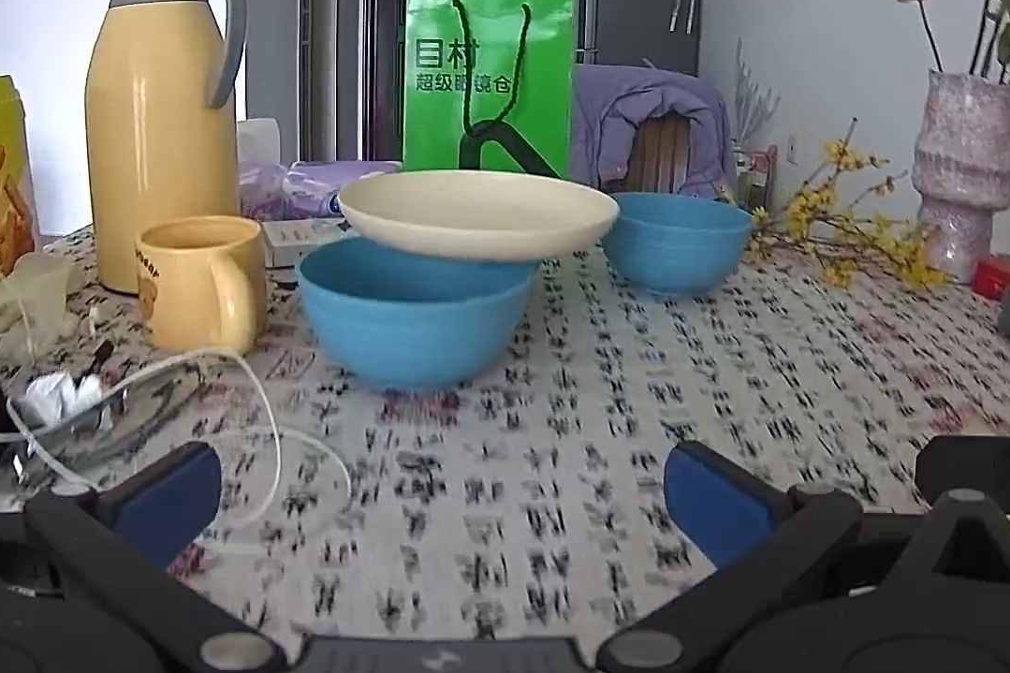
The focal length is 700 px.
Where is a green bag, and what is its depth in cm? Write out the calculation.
Pixel: (486, 51)
Edges: (404, 75), (571, 83)
Apparent size = √((571 − 404)² + (83 − 75)²) = 167 px
True size ≈ 17.1 cm
Distance from the camera = focal length × true size ÷ apparent size = 700 × 17.1 ÷ 167 = 71.7 cm
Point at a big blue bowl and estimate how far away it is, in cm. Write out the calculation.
Pixel: (407, 321)
Edges: (302, 301), (512, 335)
Apparent size = √((512 − 302)² + (335 − 301)²) = 213 px
True size ≈ 12.5 cm
Distance from the camera = focal length × true size ÷ apparent size = 700 × 12.5 ÷ 213 = 41.1 cm
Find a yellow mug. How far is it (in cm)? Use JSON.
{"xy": [199, 270], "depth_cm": 44.1}
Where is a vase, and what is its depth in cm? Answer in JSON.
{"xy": [969, 131], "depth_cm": 61.3}
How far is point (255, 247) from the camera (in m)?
0.478
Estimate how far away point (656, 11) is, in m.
3.043
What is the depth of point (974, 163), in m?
0.615
